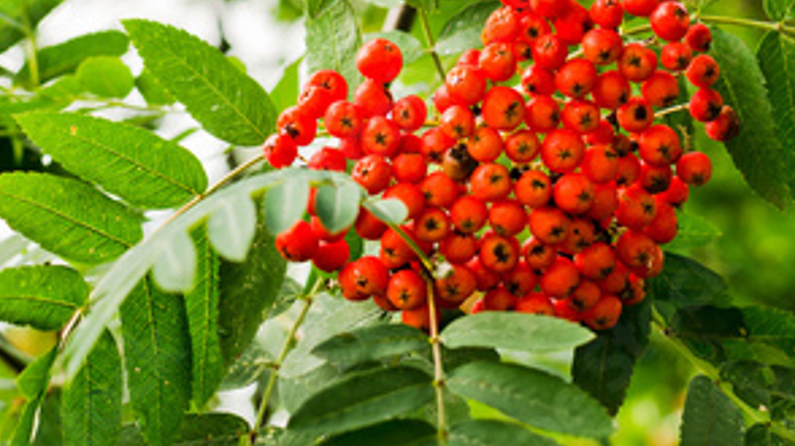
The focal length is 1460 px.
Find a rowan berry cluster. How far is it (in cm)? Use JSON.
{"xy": [520, 141], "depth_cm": 30.0}
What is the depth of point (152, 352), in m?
0.296
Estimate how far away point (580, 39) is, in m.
0.314
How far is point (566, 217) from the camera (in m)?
0.299
